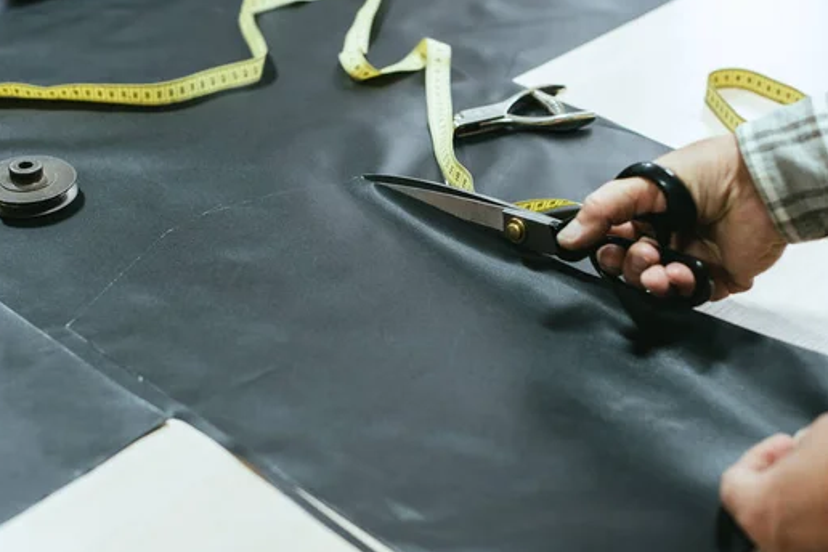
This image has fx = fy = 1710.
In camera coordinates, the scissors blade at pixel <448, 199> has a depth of 4.0 ft.
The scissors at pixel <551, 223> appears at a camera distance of 3.8 ft.
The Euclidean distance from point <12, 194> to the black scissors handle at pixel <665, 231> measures 1.5 ft.
